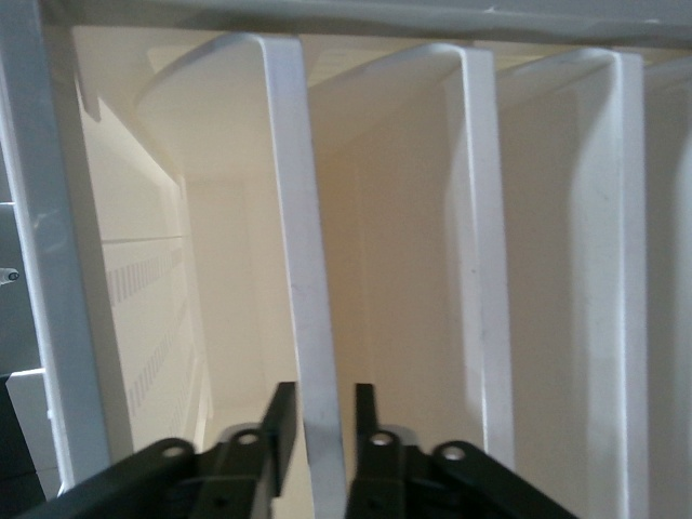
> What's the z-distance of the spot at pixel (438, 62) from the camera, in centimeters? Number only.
14.5
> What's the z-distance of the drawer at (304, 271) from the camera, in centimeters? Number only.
12.7
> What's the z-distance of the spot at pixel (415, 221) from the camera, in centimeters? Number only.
19.1
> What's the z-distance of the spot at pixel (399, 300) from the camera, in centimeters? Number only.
22.0
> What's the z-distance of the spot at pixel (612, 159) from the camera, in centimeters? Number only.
16.7
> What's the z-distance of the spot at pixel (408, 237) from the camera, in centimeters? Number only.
20.1
